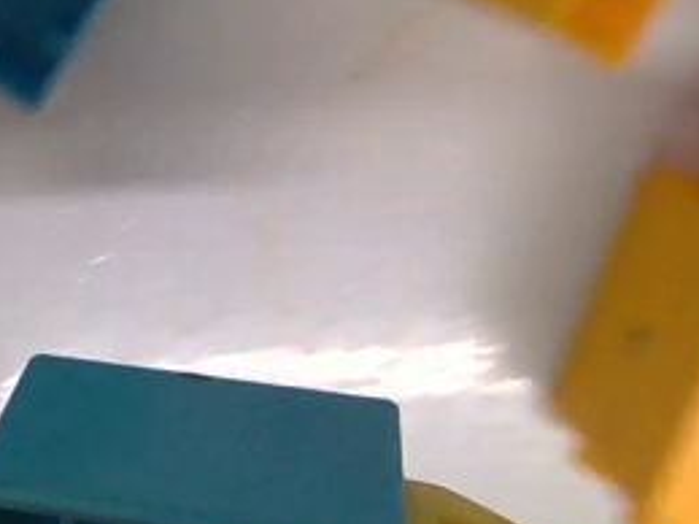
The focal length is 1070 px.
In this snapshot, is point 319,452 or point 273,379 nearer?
point 319,452

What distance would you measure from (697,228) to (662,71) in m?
0.024

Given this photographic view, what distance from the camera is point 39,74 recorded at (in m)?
0.112

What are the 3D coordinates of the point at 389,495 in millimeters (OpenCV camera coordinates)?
(3, 17, 80)

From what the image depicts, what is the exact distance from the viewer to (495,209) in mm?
153

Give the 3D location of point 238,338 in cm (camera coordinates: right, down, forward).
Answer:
(-1.6, 1.1, 15.3)

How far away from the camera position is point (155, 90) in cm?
13.7

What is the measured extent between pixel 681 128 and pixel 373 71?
0.044 meters

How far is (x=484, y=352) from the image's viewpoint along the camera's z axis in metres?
0.161

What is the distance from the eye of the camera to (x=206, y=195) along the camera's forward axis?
0.472ft

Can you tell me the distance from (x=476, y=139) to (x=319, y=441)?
0.074 metres

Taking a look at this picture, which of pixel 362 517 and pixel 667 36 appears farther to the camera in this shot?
pixel 667 36

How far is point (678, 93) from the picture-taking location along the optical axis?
0.152m

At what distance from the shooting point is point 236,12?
0.136 metres

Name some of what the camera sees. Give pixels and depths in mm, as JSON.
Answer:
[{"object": "light blue lego", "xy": [192, 474], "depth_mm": 78}]

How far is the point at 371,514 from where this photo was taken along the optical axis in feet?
0.253

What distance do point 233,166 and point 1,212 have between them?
1.27 inches
